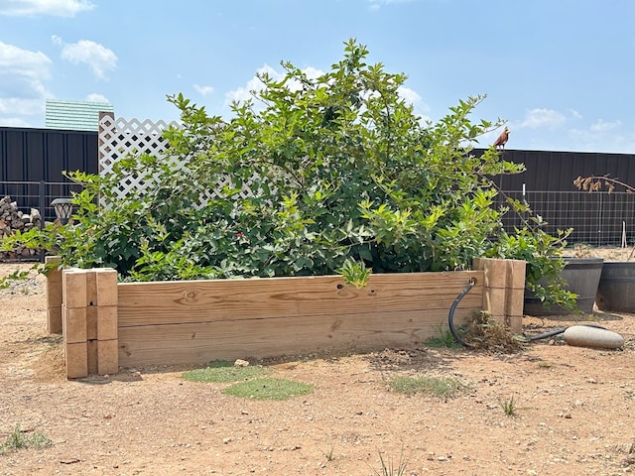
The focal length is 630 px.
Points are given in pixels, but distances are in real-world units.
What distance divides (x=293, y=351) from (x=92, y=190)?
1993 millimetres

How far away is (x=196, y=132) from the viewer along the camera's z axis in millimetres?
4859

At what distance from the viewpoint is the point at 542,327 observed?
16.1ft

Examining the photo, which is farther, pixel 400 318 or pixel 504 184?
pixel 504 184

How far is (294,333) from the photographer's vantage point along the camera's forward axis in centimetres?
383

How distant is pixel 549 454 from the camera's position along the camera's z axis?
7.81 ft

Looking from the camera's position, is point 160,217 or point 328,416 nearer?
point 328,416

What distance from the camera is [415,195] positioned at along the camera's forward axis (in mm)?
4586

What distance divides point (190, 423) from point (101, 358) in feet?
3.17

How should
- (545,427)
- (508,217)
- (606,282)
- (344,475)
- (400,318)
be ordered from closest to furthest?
(344,475)
(545,427)
(400,318)
(606,282)
(508,217)

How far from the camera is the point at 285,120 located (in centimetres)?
442

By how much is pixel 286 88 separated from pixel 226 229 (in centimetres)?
113

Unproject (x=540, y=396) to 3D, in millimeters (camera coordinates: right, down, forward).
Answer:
(1115, 792, 3135)

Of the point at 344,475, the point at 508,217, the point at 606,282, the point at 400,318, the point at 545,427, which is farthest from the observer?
the point at 508,217

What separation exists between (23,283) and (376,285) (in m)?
5.60

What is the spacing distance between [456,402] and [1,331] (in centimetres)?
359

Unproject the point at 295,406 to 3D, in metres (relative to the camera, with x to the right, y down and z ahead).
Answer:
(-0.10, 0.78, 2.89)

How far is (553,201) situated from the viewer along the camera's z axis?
654 inches

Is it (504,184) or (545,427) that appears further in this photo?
(504,184)

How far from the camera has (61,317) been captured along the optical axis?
461cm

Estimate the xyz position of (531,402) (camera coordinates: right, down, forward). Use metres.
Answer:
(1.04, 0.80, 3.03)

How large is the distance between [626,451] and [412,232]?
70.3 inches

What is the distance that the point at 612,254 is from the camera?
513 inches
